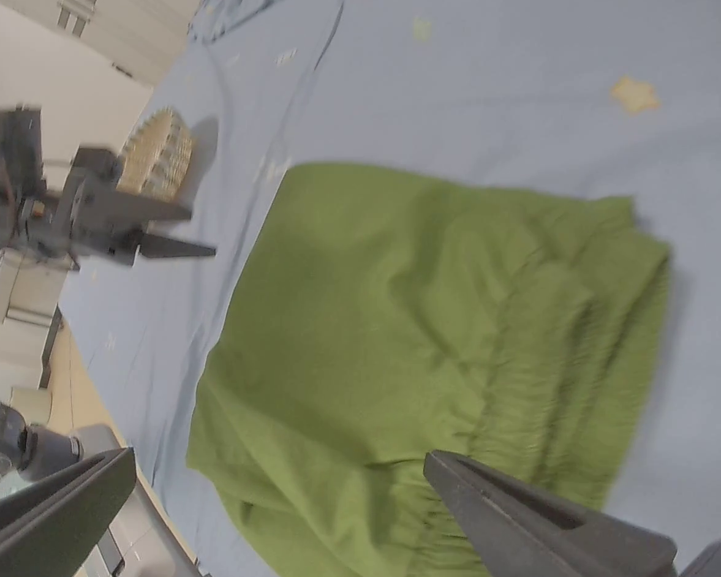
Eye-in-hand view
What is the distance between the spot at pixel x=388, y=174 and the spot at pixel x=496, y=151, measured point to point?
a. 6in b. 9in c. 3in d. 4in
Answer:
c.
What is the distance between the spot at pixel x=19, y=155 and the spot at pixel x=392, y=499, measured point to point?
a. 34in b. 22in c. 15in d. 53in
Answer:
c.
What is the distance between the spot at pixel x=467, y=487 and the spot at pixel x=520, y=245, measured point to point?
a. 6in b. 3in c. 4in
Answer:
a.
